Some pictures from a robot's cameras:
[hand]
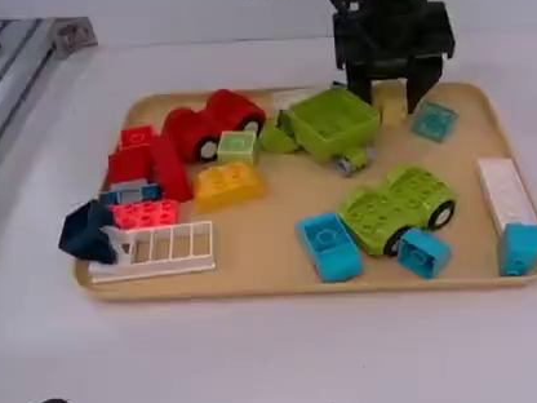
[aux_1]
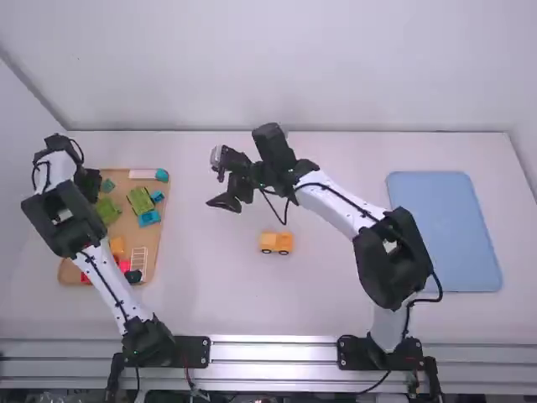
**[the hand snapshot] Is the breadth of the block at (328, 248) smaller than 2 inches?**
yes

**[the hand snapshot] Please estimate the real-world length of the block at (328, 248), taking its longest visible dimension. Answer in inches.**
approximately 2.3 inches

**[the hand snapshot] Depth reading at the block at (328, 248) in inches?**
approximately 15.4 inches

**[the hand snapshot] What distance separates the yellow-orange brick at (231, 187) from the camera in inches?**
approximately 17.2 inches

